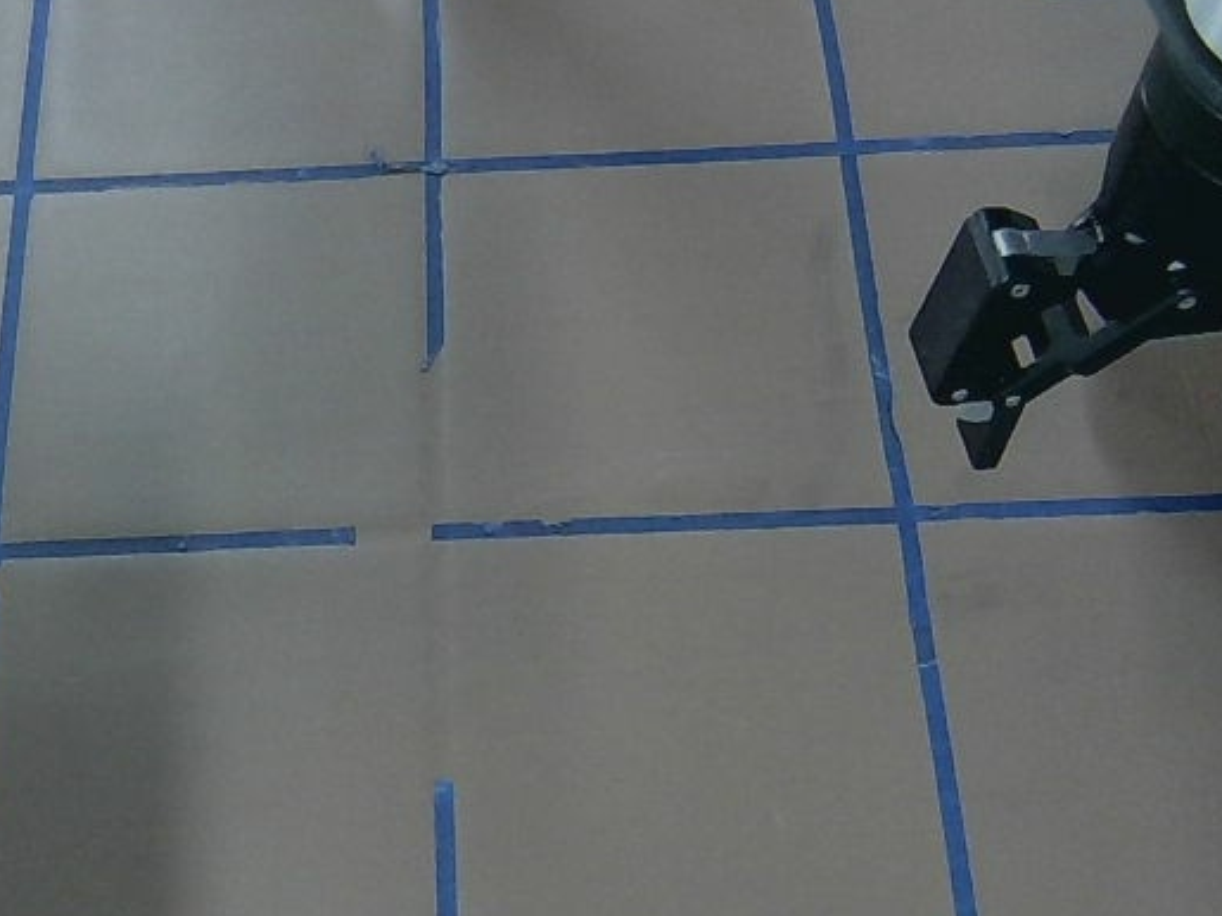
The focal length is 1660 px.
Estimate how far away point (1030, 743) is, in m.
0.825
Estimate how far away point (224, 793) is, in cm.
83.2
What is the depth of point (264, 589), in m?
0.874
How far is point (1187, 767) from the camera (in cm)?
80.8
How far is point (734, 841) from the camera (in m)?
0.805
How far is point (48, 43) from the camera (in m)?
1.039
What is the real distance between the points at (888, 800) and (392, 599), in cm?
26.8
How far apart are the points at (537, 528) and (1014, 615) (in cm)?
24.8
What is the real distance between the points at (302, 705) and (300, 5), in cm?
46.3
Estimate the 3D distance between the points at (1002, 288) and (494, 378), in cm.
47.3
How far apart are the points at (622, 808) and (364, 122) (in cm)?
44.4
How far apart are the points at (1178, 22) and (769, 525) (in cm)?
48.2
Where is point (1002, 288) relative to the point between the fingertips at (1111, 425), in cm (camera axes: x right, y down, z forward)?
-6.9, -3.1, -9.0
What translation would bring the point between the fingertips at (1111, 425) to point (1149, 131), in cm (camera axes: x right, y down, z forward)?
-4.4, -6.6, -12.5
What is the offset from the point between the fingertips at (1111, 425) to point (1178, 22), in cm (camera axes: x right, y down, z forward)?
-4.6, -8.7, -14.6
